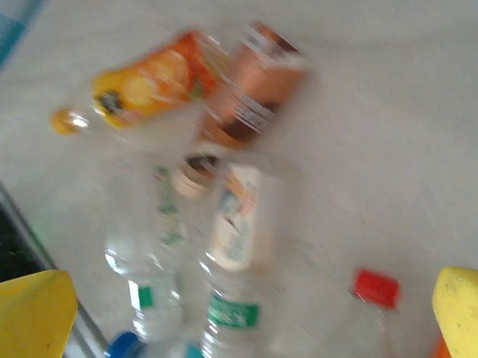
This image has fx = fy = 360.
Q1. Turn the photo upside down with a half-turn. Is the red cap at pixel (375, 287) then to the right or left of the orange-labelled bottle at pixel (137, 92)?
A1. left

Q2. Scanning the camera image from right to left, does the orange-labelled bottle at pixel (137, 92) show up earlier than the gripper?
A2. no

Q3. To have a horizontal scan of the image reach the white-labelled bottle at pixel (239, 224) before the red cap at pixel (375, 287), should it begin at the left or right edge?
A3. left

